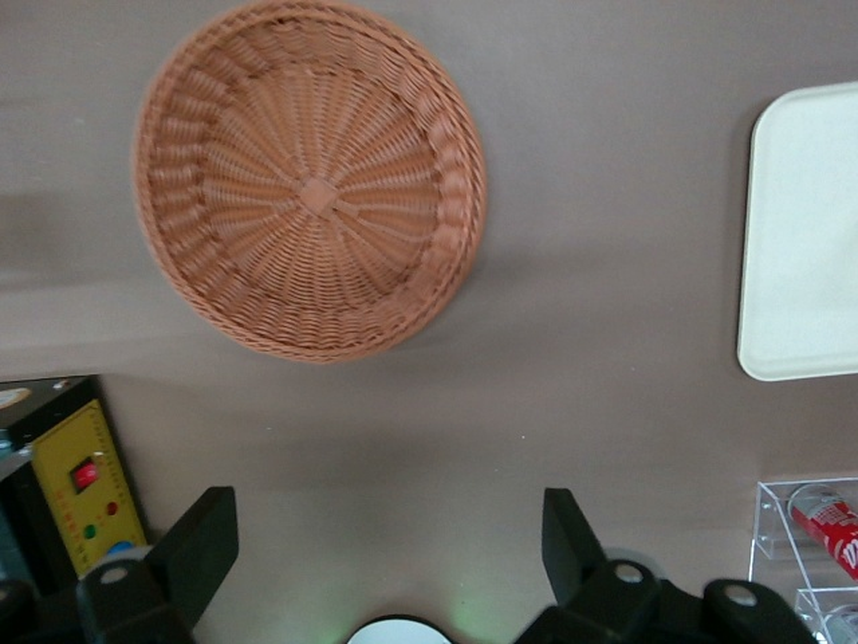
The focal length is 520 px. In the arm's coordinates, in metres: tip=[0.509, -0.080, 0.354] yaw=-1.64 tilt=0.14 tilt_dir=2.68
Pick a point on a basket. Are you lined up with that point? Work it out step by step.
Basket: pixel (311, 167)
Where the gripper would land: (435, 286)
Gap right in the image ≈ -0.111 m
Gap up in the image ≈ 0.101 m
Image right, in the arm's axes = (cos(yaw), sin(yaw)) = (cos(-1.64), sin(-1.64)) = (-0.069, -0.998)
Image up, in the arm's axes = (-sin(yaw), cos(yaw)) = (0.998, -0.069)
Move = gap right · image right + gap up · image up = -0.111 · (-0.069, -0.998) + 0.101 · (0.998, -0.069) = (0.108, 0.104) m
Target = tip + move = (0.509, -0.080) + (0.108, 0.104) = (0.617, 0.024) m
Distance to move = √(0.108² + 0.104²) = 0.150 m
Lined up (within 0.02 m)? 0.150 ≥ 0.02, so no
